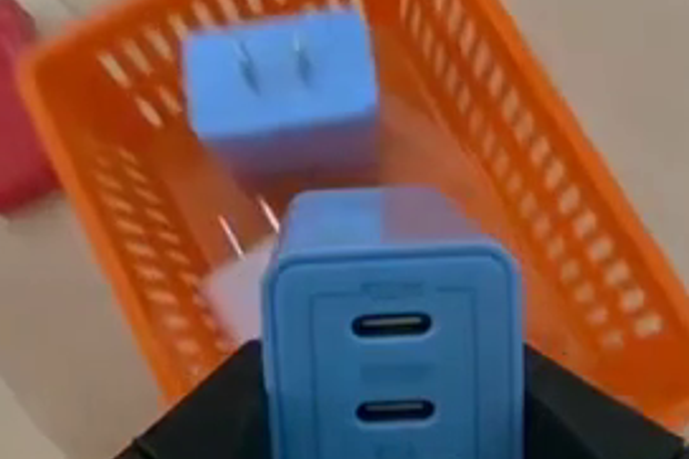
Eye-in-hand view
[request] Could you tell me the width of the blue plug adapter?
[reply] 0.045m
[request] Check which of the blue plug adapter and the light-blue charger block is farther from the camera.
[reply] the blue plug adapter
